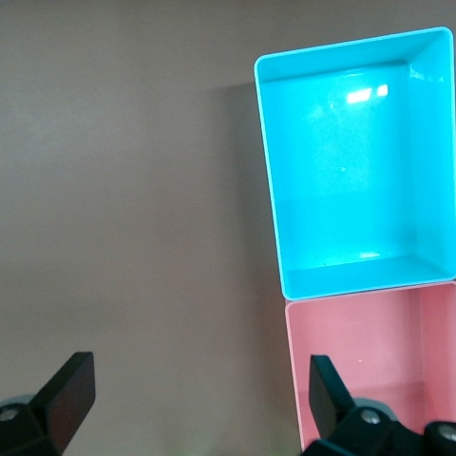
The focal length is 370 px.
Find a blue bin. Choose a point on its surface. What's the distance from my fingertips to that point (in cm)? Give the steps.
Where the fingertips would meet: pixel (205, 363), depth ≈ 16.4 cm
Blue bin: pixel (358, 113), depth ≈ 53.8 cm
Ahead = object depth - fingertip depth = 53.8 - 16.4 = 37.4 cm
Right of the fingertips ≈ 20.1 cm
Down from the fingertips ≈ -23.0 cm
Straight-line distance = √(ahead² + right² + down²) = √(37.4² + 20.1² + (-23.0)²) = 48.3 cm
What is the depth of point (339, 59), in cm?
47.7
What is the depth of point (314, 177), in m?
0.559
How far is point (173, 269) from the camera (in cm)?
58.4
